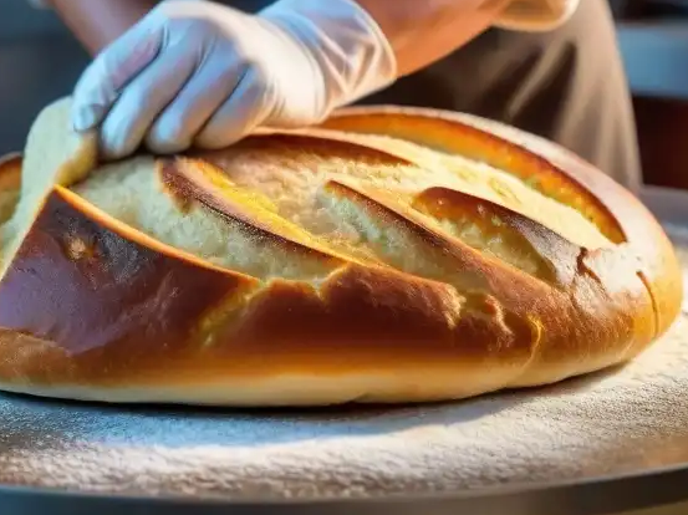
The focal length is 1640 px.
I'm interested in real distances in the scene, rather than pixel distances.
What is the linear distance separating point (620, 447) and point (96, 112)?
0.44 metres

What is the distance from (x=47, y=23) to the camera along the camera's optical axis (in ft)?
10.4

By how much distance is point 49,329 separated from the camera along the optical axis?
919mm

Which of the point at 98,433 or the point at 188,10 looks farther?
the point at 188,10

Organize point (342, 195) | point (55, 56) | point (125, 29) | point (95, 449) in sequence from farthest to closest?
1. point (55, 56)
2. point (125, 29)
3. point (342, 195)
4. point (95, 449)

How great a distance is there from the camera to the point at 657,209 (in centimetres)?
140

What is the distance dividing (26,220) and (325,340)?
10.2 inches

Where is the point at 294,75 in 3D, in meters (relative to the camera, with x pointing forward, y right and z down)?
(1.14, -0.03, -0.13)

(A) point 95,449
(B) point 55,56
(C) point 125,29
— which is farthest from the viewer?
(B) point 55,56

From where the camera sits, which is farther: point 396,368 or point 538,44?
point 538,44

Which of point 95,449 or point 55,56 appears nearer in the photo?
point 95,449

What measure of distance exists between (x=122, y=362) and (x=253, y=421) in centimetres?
8

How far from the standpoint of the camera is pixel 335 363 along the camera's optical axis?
2.94 feet

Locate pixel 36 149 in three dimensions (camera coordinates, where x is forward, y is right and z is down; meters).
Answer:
(1.15, -0.22, -0.08)

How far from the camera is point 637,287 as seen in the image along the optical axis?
101 centimetres

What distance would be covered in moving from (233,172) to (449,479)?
34cm

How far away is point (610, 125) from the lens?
1.74 meters

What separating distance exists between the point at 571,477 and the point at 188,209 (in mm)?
328

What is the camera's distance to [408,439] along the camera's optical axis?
854mm

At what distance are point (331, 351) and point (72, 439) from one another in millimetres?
147

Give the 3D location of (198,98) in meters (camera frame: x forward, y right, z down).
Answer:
(1.07, -0.09, -0.10)

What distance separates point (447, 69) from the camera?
1.65 metres

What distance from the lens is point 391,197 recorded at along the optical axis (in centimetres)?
104
